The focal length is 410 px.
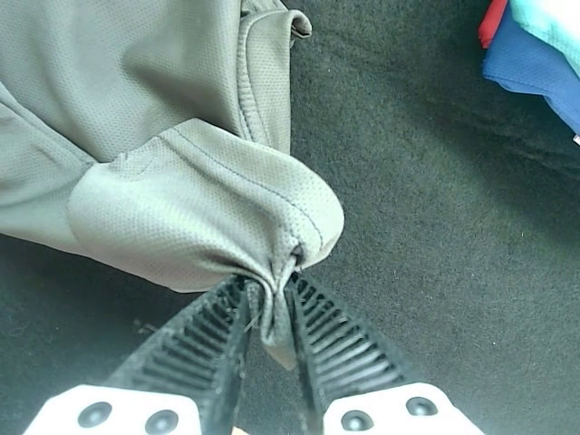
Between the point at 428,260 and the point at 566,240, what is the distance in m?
0.087

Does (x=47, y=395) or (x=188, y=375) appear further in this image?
(x=47, y=395)

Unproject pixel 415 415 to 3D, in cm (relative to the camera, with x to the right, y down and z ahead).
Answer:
(2.3, 3.7, 7.4)

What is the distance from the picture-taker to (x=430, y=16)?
0.228 metres

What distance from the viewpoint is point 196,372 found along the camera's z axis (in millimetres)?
87

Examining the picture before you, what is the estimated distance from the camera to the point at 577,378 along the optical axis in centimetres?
25.0

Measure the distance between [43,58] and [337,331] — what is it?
6.19 inches

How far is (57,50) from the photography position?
16.5 cm

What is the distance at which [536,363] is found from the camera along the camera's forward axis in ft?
0.806

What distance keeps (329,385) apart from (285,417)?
6.38 inches

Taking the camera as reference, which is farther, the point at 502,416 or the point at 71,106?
the point at 502,416

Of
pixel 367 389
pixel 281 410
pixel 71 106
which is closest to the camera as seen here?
pixel 367 389

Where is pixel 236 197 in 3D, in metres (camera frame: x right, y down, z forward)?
(-0.015, -0.005, 0.129)

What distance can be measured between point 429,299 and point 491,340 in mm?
46

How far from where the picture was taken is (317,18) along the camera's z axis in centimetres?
21.9

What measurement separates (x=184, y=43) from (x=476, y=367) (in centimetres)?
23.1

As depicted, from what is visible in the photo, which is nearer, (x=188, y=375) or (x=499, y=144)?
(x=188, y=375)

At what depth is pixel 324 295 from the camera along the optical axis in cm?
11.1

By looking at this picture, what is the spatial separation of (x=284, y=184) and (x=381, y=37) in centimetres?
14.2

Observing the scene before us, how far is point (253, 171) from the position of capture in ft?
0.429

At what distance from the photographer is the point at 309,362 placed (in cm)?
9.0

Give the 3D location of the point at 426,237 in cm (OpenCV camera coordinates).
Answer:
(8.0, 1.4, 23.4)

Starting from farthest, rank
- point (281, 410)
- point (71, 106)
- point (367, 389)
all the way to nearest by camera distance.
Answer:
point (281, 410)
point (71, 106)
point (367, 389)
